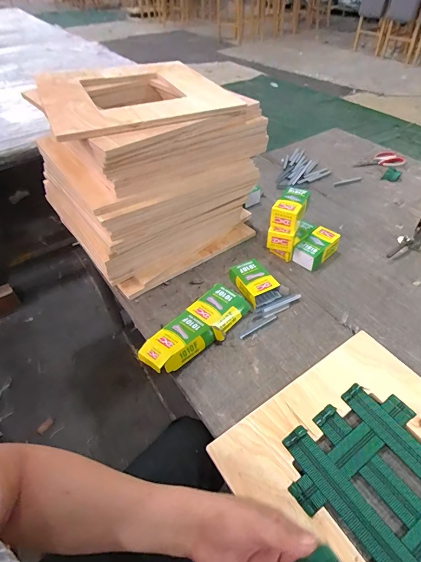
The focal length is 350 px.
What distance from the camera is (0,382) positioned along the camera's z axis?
127.5 centimetres

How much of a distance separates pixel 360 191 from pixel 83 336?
115.1cm

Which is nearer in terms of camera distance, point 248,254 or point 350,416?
point 350,416

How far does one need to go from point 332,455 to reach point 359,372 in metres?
0.17

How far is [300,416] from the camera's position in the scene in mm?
602

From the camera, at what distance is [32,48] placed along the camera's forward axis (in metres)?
2.27

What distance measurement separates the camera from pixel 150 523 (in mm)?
387

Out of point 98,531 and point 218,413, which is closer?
point 98,531

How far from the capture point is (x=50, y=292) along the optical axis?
5.141 ft

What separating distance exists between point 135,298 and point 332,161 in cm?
91.7

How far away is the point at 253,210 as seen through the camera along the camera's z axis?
1084mm

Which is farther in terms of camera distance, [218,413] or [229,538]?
[218,413]

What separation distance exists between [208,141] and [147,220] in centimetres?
21.9

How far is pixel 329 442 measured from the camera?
58.4 cm

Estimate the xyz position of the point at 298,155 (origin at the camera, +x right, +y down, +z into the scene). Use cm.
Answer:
(33.4, -47.7, 130.1)

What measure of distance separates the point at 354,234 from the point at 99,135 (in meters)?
0.73

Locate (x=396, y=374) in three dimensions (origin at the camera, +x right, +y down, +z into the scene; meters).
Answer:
(0.354, 0.178, 0.652)

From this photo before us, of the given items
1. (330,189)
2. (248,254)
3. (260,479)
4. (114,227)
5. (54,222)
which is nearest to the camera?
(260,479)

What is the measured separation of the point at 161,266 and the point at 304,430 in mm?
489

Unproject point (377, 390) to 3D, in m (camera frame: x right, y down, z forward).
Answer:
(0.307, 0.201, 0.631)

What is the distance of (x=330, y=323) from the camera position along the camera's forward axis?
0.75 metres

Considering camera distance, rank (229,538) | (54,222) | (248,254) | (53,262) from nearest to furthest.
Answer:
(229,538), (248,254), (53,262), (54,222)

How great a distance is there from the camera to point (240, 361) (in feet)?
2.30
